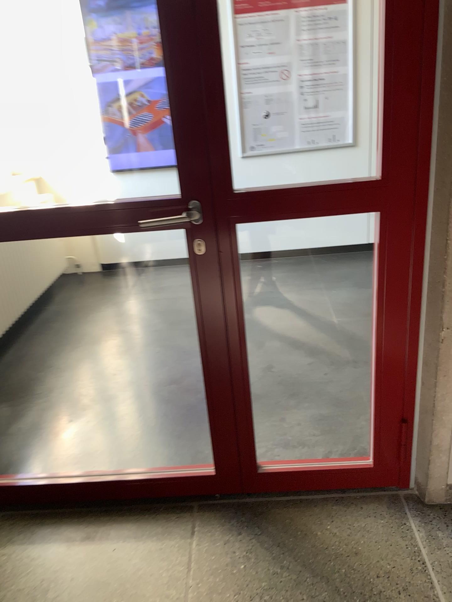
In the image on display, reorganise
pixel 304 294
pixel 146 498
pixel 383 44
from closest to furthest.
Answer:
pixel 383 44, pixel 146 498, pixel 304 294

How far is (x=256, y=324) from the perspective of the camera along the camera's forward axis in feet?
10.3

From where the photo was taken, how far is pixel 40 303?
365cm

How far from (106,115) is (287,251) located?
1.81m

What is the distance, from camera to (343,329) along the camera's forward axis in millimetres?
2977

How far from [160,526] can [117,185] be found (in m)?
2.90

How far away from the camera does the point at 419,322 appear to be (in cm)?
153

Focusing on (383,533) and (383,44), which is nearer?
(383,44)

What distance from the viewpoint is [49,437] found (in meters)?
2.25

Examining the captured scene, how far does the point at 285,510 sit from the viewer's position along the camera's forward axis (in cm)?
175

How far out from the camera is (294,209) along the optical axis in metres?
1.42

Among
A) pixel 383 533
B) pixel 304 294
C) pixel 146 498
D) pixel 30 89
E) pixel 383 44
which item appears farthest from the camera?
pixel 30 89

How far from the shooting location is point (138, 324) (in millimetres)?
3256

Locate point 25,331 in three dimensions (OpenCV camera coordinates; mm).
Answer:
(-1323, 213, 3314)

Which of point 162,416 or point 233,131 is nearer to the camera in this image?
point 162,416

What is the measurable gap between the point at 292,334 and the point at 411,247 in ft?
5.13

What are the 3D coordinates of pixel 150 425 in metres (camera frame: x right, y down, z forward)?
(-0.34, 0.57, 2.26)

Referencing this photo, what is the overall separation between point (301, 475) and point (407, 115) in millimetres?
1231

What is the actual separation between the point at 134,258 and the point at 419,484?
3.12 m

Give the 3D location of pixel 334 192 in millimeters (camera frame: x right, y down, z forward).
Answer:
(303, -300, 1420)

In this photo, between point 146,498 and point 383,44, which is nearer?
point 383,44

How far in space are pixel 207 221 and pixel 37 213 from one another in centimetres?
49

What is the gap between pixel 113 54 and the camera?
3.68 m
